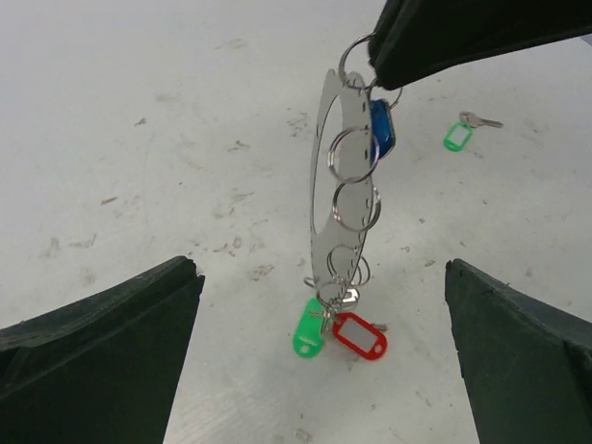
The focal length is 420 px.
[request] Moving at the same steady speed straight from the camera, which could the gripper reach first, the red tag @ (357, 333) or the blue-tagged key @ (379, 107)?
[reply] the blue-tagged key
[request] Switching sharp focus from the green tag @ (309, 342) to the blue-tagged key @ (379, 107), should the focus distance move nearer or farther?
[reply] nearer
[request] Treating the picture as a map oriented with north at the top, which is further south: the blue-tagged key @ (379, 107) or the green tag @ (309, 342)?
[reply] the green tag
